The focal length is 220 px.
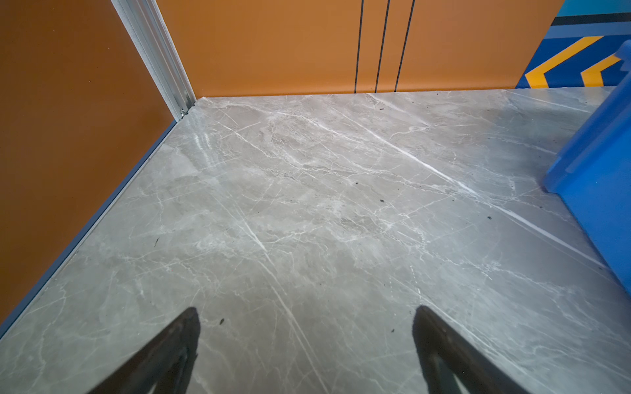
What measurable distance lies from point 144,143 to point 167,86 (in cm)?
12.7

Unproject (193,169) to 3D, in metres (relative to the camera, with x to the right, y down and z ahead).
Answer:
(-0.155, -0.030, 0.292)

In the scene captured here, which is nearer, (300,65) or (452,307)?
(452,307)

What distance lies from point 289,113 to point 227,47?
16.5cm

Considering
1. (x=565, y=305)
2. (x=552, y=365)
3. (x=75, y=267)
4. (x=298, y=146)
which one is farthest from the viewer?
(x=298, y=146)

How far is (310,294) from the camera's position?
17.8cm

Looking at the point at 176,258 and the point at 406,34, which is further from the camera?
the point at 406,34

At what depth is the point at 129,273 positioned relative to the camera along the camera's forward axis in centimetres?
20.0

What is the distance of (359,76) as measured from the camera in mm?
410

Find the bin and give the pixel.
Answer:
[597, 177]

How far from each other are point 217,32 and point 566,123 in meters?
0.541

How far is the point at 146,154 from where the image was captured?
0.361 meters

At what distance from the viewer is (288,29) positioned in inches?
14.59

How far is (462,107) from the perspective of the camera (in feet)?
1.123

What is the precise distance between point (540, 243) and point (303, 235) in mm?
206

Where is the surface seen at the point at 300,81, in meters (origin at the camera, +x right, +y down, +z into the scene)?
(-0.019, -0.202, 0.425)

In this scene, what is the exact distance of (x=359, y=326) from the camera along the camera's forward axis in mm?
161

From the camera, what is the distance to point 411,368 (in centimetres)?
14.3
